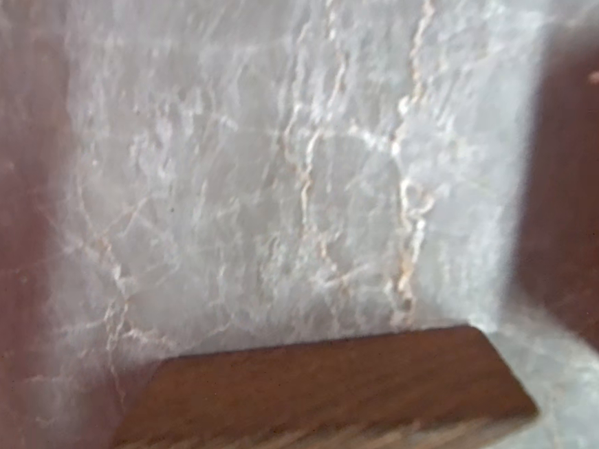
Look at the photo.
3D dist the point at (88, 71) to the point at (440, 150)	7.2 cm
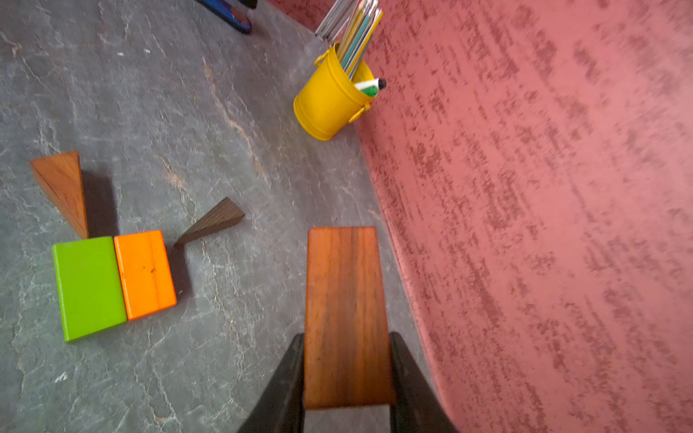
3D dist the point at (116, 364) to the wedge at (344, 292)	20.6 cm
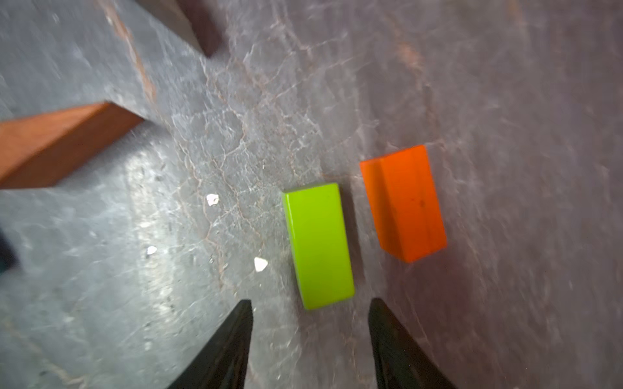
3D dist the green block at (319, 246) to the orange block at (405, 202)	5.4 cm
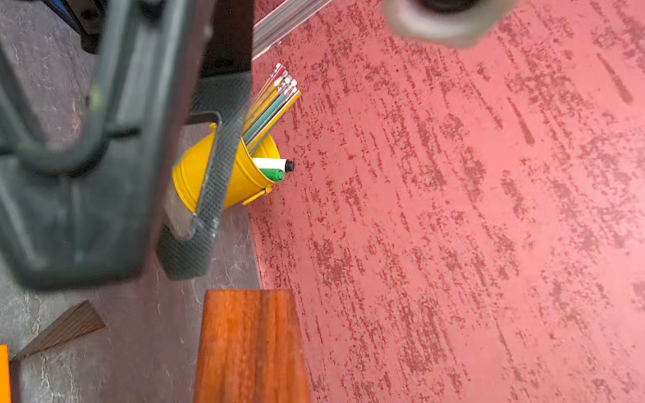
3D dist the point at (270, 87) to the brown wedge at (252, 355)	38.5 cm
